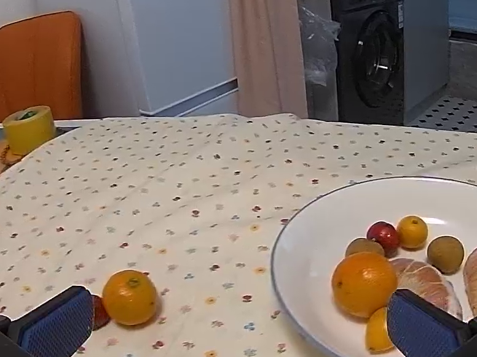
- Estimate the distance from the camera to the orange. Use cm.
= 29.4
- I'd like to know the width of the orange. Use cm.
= 3.9
